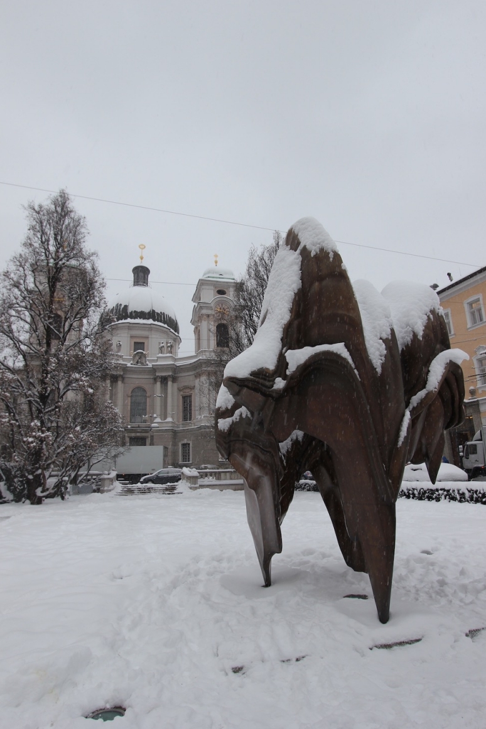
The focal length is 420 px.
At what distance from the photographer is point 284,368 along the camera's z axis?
15.2ft

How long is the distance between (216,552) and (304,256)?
5367mm

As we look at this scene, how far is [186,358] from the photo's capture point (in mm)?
54220

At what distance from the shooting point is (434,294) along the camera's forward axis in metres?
5.38

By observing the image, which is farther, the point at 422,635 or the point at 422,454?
the point at 422,454

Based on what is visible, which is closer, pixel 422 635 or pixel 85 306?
pixel 422 635

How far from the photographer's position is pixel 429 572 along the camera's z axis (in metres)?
5.87

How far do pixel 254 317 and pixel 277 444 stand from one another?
16680 millimetres

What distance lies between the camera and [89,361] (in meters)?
19.9

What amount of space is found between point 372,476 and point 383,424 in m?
0.59

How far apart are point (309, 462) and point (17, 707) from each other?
4.04 meters

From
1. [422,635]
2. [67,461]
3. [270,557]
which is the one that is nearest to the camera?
[422,635]

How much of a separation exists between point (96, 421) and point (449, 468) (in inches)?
595

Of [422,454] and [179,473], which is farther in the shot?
[179,473]

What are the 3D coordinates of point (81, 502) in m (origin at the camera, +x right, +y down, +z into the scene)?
(-7.28, 6.22, 19.08)

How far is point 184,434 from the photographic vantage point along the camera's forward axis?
165 ft

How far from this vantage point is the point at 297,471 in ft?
19.1

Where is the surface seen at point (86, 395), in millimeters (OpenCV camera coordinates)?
(-7627, 1500, 20713)

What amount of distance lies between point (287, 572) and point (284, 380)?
3.10 meters

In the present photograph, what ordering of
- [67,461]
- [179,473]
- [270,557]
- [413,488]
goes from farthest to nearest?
[179,473], [67,461], [413,488], [270,557]

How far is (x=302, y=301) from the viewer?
4934 millimetres

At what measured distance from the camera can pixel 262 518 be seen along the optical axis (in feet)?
16.5

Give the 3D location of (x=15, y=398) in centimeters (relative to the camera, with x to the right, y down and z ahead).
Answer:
(-1014, 151, 1887)
